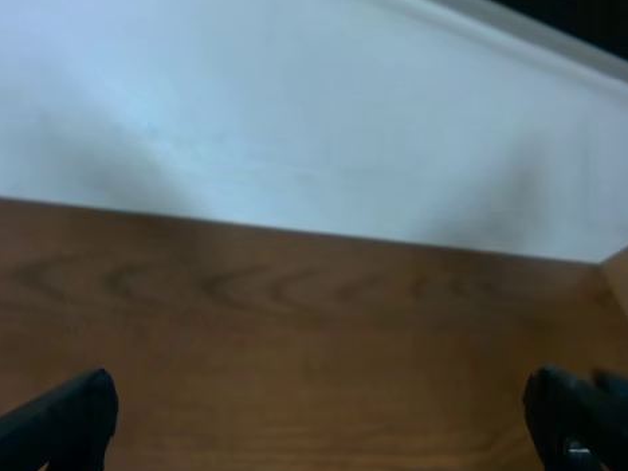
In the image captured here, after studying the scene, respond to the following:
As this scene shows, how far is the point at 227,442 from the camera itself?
46.7 cm

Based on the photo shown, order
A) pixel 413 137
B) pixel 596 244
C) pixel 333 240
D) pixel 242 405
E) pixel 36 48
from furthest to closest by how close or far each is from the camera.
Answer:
pixel 596 244, pixel 333 240, pixel 413 137, pixel 242 405, pixel 36 48

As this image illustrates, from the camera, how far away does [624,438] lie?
6.5 cm

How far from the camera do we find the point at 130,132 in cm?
47.4

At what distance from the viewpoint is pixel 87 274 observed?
20.09 inches

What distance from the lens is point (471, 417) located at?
0.607 m

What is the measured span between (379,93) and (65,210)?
406 mm

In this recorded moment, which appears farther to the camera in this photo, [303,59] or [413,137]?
[413,137]

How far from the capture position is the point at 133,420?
444 mm

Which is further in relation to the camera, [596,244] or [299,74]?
[596,244]

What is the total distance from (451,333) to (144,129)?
1.726 feet

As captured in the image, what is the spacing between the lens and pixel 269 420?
49.7 centimetres

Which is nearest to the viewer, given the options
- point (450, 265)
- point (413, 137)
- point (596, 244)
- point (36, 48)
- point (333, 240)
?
point (36, 48)

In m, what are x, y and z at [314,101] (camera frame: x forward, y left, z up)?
(0.477, -0.001, 0.147)

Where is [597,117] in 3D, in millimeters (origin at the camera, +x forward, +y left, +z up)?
(569, -379, 158)

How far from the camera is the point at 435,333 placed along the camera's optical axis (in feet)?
2.199

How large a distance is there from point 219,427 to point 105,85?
14.59 inches

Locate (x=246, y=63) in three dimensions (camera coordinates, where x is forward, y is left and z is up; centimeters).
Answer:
(42.8, 6.6, 16.8)

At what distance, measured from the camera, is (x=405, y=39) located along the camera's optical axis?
1.415 ft

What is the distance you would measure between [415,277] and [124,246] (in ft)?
1.458

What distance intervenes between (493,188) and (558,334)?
330mm

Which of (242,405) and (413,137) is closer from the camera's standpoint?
(242,405)

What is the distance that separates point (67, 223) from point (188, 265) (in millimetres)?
152
